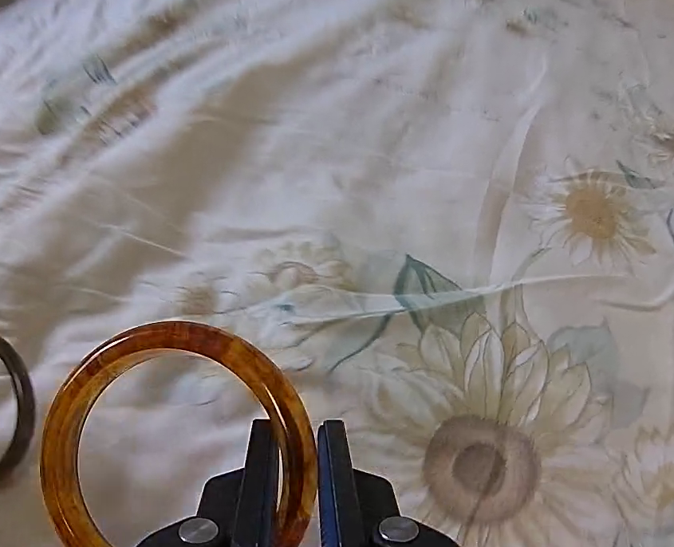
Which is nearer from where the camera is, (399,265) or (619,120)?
(399,265)

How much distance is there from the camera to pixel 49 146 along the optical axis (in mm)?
339

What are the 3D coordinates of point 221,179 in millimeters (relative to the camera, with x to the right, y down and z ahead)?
(-73, -60, 304)

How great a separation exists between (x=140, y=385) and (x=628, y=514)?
0.748 feet

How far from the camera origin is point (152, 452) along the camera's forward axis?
0.193m

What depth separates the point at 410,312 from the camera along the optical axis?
0.770 feet

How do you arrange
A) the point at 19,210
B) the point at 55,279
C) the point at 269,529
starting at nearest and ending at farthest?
the point at 269,529, the point at 55,279, the point at 19,210

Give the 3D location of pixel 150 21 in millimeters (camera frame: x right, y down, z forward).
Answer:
(-210, -300, 492)

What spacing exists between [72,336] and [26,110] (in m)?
0.269

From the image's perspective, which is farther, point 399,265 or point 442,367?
point 399,265

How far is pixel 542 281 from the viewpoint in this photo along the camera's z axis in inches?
9.81

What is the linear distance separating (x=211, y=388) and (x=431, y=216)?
0.158m

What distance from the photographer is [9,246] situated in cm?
23.6

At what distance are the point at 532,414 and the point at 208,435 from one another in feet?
0.466

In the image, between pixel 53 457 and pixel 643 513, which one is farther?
pixel 643 513

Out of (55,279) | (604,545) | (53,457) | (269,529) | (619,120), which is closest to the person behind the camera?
(269,529)

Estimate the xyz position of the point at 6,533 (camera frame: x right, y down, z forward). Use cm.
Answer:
(-14.5, 11.4, 15.9)

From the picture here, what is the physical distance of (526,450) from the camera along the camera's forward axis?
18.9 cm

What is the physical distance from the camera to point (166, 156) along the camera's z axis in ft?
0.958

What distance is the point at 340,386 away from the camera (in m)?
0.206

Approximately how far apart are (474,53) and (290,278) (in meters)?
0.337

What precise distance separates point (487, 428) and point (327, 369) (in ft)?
0.245

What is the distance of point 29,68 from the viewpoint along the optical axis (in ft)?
1.550
